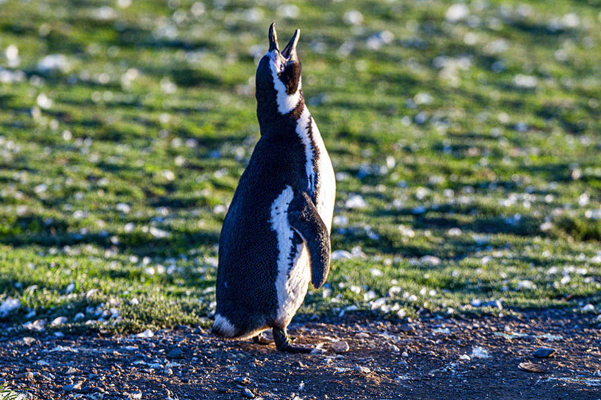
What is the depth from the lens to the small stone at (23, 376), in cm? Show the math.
Opposite edges: (16, 375), (33, 377)
True size parallel to the image plane ~ 14.4 cm
Size in pixels = sqrt((33 - 16)**2 + (377 - 375)**2) = 17 px
Focal length ~ 1260 px
Depth = focal length * true size / size in pixels = 1260 * 14.4 / 17 = 1067.3 cm
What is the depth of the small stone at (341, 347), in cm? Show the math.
Opposite edges: (330, 347), (349, 347)
True size parallel to the image plane ~ 18.1 cm
Size in pixels = 349 - 330 = 19 px
Depth = focal length * true size / size in pixels = 1260 * 18.1 / 19 = 1200.3 cm
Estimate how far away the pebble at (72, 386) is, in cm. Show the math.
Opposite edges: (62, 388), (81, 385)
True size parallel to the image plane ~ 15.7 cm
Size in pixels = sqrt((81 - 62)**2 + (388 - 385)**2) = 19 px
Depth = focal length * true size / size in pixels = 1260 * 15.7 / 19 = 1041.2 cm
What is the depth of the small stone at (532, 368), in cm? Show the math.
Opposite edges: (518, 365), (546, 370)
True size parallel to the image plane ~ 26.2 cm
Size in pixels = sqrt((546 - 518)**2 + (370 - 365)**2) = 28 px
Depth = focal length * true size / size in pixels = 1260 * 26.2 / 28 = 1179.0 cm
